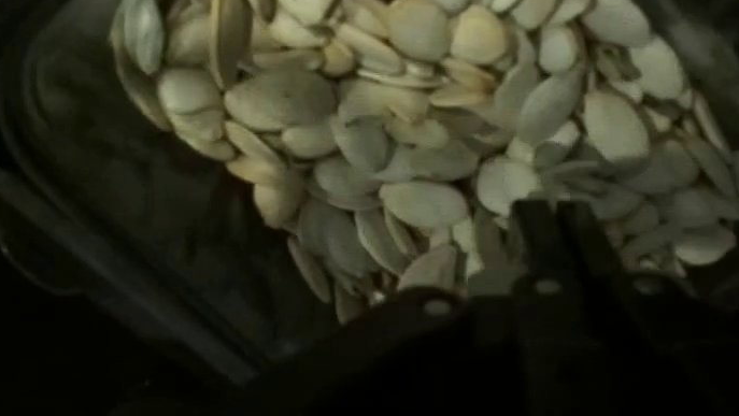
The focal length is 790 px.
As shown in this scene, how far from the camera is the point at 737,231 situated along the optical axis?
20.0cm

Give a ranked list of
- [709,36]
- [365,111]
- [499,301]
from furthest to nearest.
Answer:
[365,111] > [709,36] > [499,301]

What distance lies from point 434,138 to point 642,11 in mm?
53

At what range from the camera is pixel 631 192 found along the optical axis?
191mm

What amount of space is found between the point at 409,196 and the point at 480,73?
35mm

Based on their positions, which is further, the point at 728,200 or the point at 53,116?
the point at 728,200

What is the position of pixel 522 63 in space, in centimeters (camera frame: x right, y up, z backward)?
(3.4, 3.2, -17.1)

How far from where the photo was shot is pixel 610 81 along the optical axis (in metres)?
0.175

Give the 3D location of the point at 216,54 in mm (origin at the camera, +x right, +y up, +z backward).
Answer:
(-30, 31, -158)

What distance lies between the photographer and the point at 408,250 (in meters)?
0.192

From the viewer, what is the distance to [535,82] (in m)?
0.174

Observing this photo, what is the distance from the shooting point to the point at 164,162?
16.8 centimetres

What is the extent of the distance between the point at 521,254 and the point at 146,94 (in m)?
0.083

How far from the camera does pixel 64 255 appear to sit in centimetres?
14.8

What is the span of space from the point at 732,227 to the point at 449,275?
0.075 meters

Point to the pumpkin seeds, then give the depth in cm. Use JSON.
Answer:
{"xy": [441, 57], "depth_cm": 16.9}

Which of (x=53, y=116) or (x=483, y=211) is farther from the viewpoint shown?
(x=483, y=211)

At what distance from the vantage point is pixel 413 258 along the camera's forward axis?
193 millimetres

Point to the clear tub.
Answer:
(81, 144)
